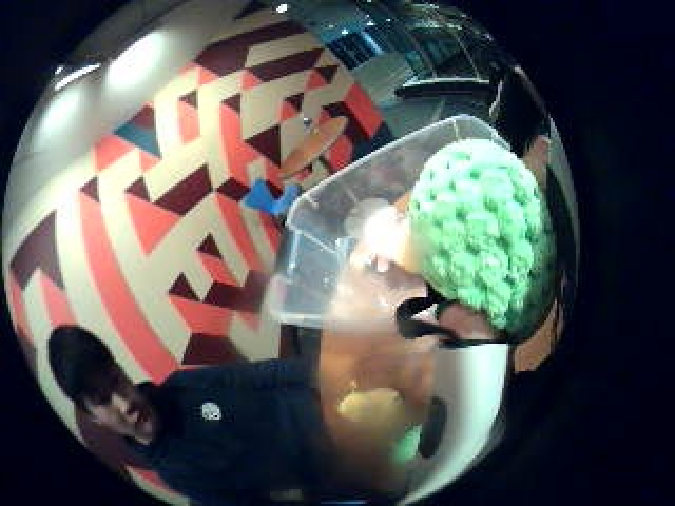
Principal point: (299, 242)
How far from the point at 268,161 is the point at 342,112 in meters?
1.390

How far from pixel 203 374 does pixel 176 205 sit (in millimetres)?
1443

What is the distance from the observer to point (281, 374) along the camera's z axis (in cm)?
39.4

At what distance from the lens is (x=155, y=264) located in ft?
3.052

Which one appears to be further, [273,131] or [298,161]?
[273,131]

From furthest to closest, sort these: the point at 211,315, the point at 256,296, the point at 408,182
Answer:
the point at 256,296 > the point at 211,315 > the point at 408,182

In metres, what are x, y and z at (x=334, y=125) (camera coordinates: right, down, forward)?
(0.297, -0.993, 1.187)

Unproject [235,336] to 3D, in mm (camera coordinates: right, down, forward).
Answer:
(-523, 773, 1162)

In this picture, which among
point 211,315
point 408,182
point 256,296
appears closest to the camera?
point 408,182

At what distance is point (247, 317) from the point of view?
1.361 metres

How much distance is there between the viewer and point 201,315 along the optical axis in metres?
1.043

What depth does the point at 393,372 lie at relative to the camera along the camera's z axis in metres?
0.211

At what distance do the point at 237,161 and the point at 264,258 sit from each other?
1.253 m

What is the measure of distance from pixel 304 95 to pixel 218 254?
228.8 cm

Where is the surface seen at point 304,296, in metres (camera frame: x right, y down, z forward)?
(0.011, 0.111, 0.323)

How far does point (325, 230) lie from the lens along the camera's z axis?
17.29 inches

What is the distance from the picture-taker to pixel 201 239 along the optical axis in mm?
1361

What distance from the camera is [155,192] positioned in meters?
1.099

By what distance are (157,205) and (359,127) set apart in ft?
9.594

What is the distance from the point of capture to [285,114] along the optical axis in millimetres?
1825

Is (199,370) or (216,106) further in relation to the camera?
(216,106)

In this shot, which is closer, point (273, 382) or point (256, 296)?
point (273, 382)

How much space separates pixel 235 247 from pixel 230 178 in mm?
870
